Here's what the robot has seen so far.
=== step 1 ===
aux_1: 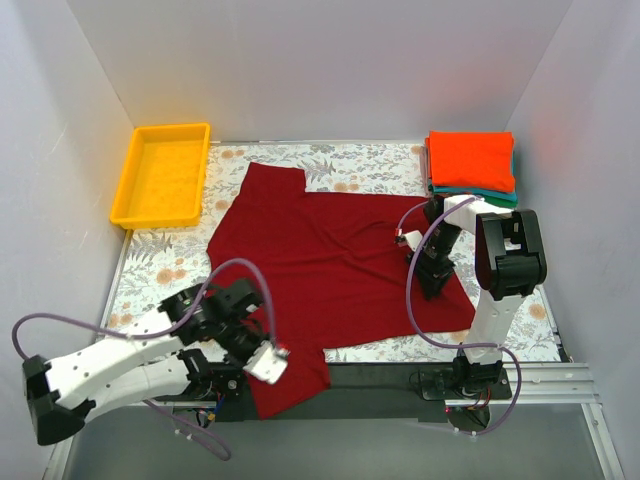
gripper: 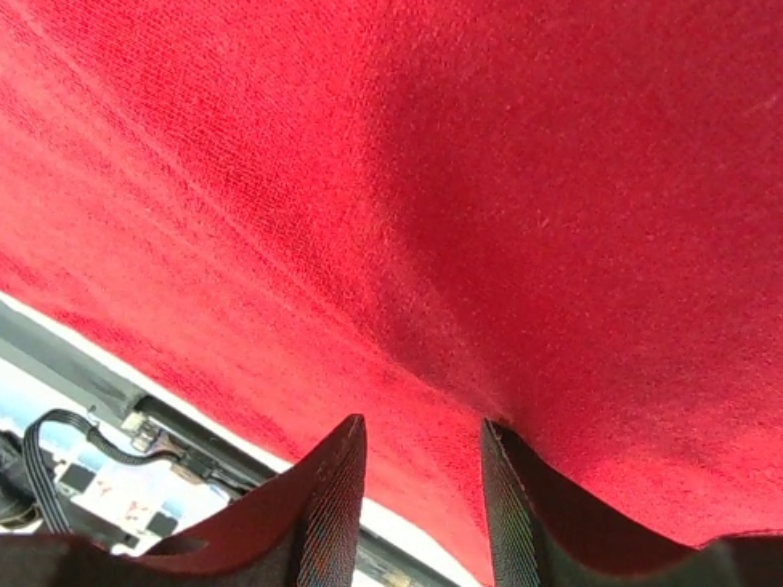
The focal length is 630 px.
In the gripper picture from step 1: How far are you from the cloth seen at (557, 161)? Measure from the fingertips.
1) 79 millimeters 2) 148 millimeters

1

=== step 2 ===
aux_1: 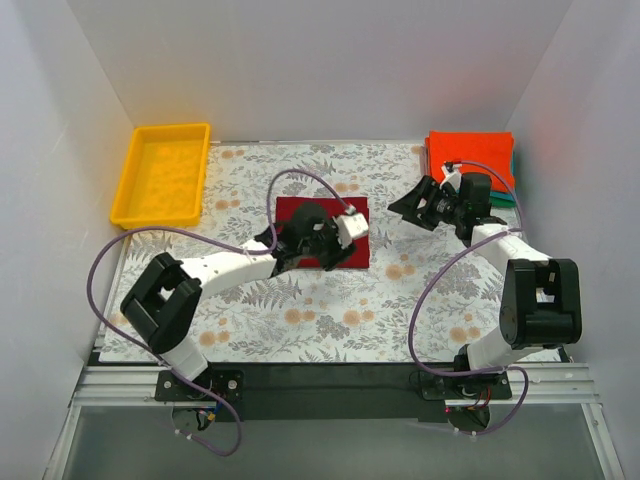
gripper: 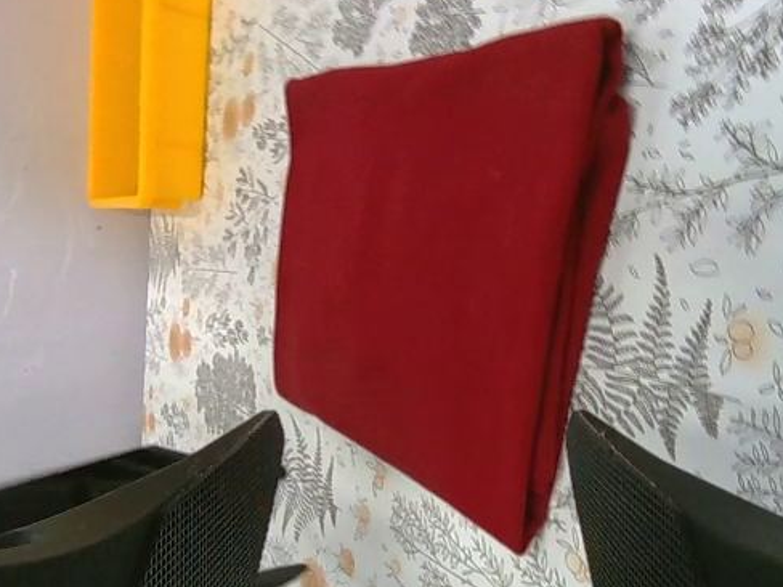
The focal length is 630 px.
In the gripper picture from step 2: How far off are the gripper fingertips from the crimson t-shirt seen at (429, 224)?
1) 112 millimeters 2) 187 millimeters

2

